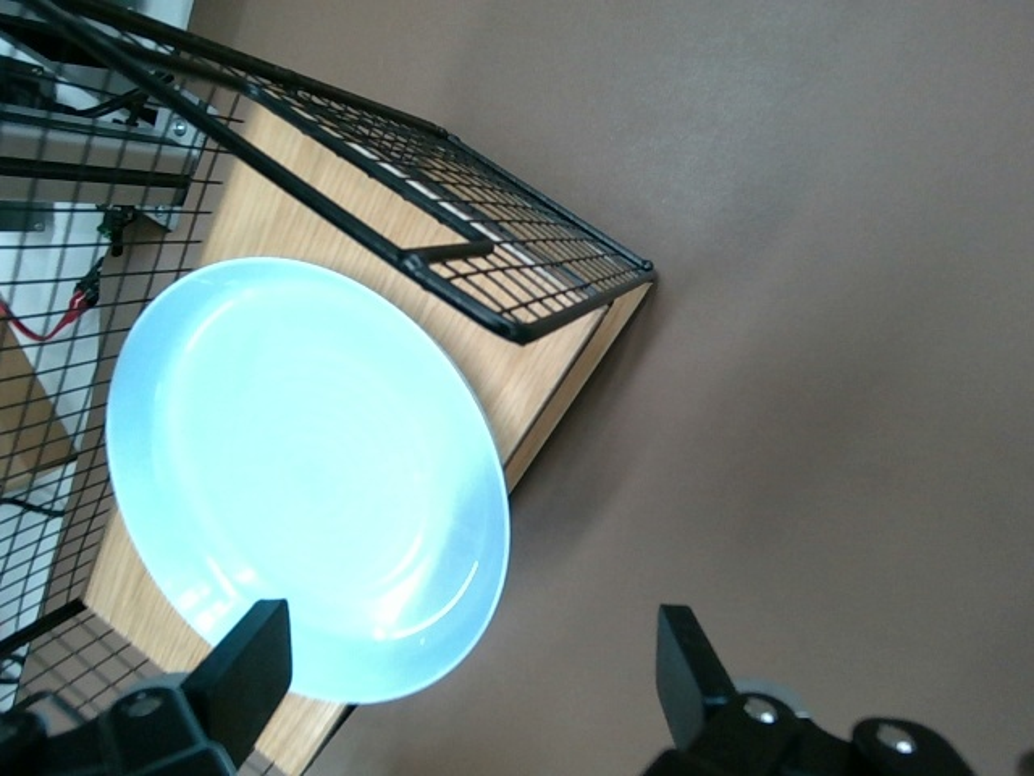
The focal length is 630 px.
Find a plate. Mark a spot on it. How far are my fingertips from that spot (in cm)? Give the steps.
Where the fingertips would meet: at (479, 618), depth ≈ 16.4 cm
Plate: at (302, 456), depth ≈ 26.0 cm
Forward = object depth − fingertip depth = 26.0 − 16.4 = 9.6 cm
Right of the fingertips ≈ -8.0 cm
Down from the fingertips ≈ -3.2 cm
Straight-line distance = √(forward² + right² + down²) = √(9.6² + (-8.0)² + (-3.2)²) = 12.9 cm
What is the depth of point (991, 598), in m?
0.343
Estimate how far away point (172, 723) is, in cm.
9.9
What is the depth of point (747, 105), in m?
0.325
